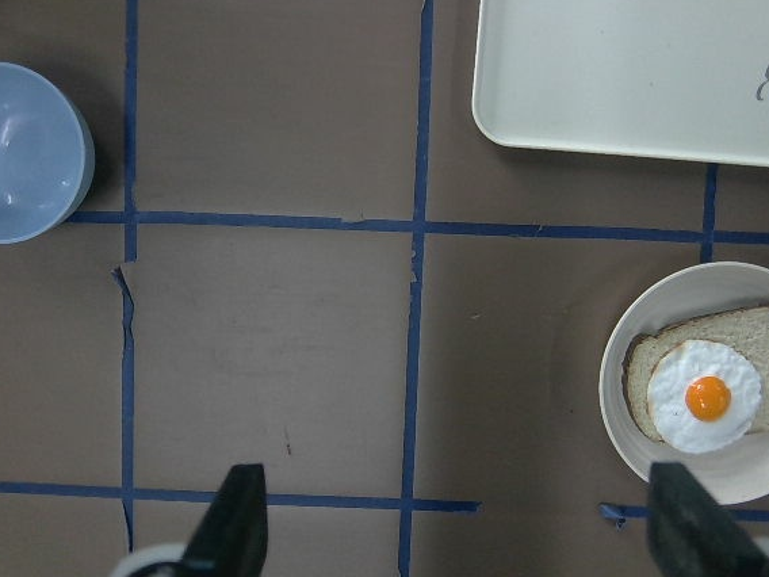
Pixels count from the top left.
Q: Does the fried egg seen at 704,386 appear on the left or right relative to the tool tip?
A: From what I can see, right.
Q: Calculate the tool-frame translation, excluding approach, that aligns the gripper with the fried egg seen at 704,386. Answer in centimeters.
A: It's 22.4 centimeters to the right and 8.5 centimeters down.
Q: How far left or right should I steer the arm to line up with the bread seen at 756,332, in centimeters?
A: From here, 27.0 centimeters to the right.
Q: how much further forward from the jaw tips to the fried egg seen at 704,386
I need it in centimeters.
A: 33.1 centimeters or so.
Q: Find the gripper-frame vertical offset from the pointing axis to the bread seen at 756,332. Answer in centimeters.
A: In the end effector's frame, the vertical correction needed to align with the bread seen at 756,332 is 4.5 centimeters down.
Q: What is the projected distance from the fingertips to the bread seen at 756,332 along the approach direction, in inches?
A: 13.6 inches in the pointing direction.
